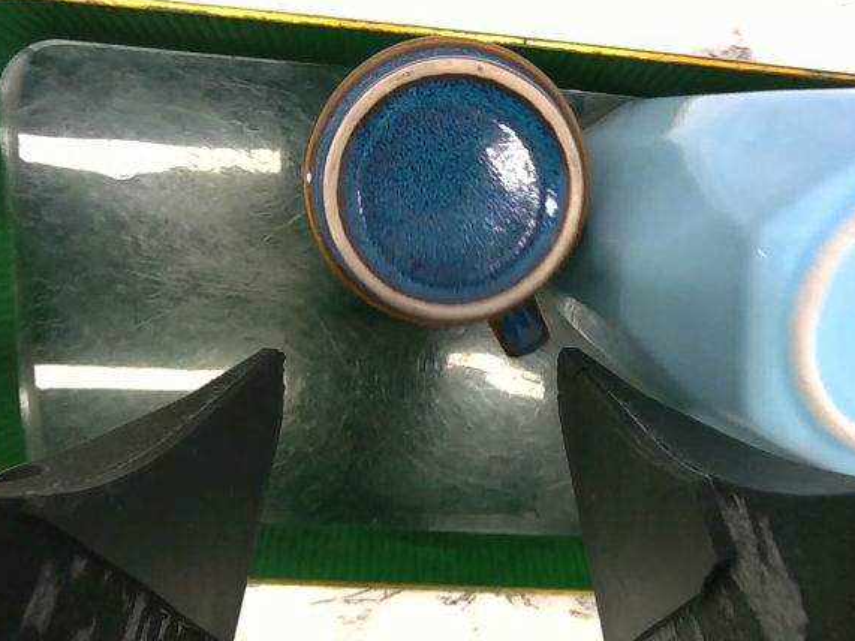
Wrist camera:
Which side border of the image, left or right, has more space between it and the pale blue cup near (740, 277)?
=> left
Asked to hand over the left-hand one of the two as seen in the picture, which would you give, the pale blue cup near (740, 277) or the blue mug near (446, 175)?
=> the blue mug
